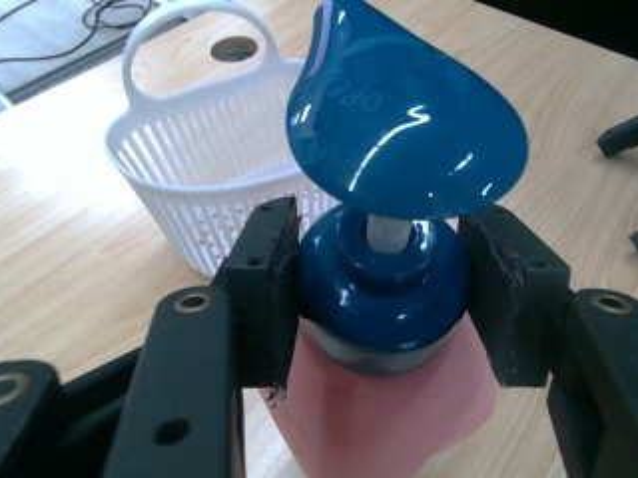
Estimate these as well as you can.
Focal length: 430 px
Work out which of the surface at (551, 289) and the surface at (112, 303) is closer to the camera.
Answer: The surface at (551, 289)
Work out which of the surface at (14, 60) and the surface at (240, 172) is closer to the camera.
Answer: The surface at (240, 172)
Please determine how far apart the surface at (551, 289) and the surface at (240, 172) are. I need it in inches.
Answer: About 10.8 in
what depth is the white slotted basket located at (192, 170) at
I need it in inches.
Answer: About 11.9 in
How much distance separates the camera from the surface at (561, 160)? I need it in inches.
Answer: About 13.4 in
